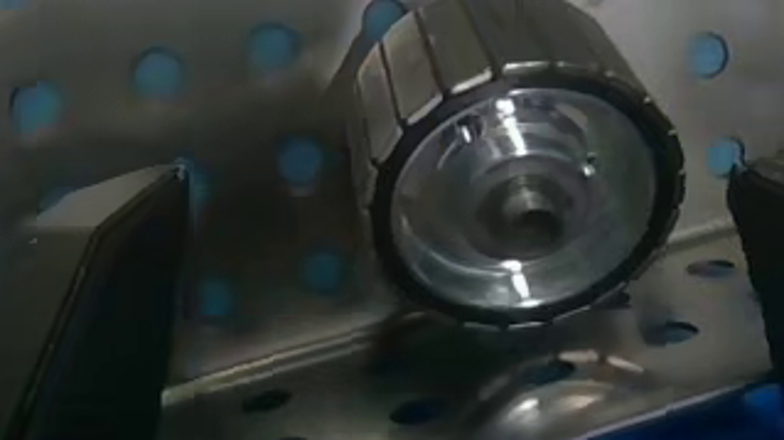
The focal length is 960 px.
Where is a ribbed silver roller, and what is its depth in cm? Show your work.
Pixel: (517, 163)
Edge pixels: (363, 207), (651, 102)
Apparent size = √((651 − 363)² + (207 − 102)²) = 307 px
True size ≈ 3.7 cm
Depth = focal length × true size ÷ apparent size = 960 × 3.7 ÷ 307 = 11.6 cm
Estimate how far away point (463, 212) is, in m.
0.118
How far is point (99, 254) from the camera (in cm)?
8.0
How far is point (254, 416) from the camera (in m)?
0.127
